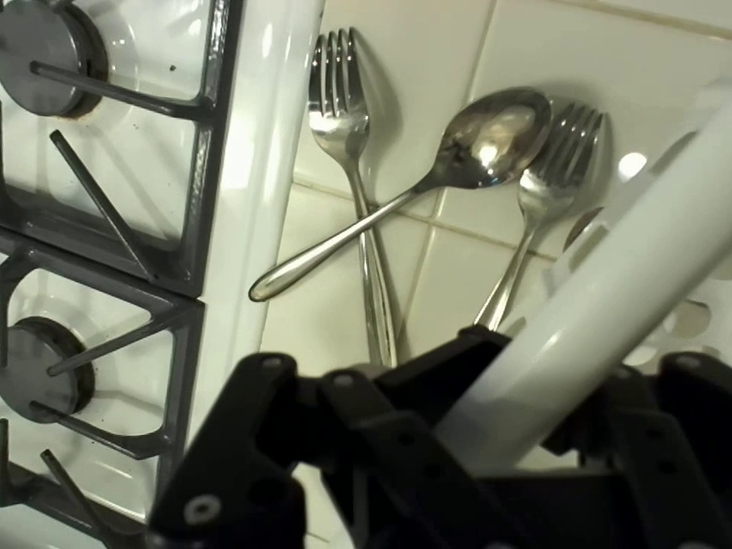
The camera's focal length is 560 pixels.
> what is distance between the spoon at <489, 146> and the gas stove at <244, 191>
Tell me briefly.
roughly 145 mm
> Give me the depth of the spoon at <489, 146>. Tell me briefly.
Roughly 252 mm from the viewpoint.
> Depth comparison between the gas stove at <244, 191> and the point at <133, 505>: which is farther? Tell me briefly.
The farther one is the point at <133, 505>.
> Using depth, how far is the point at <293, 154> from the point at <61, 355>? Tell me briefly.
240 mm or so.
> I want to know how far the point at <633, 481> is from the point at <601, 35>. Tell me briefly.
It's about 224 mm.
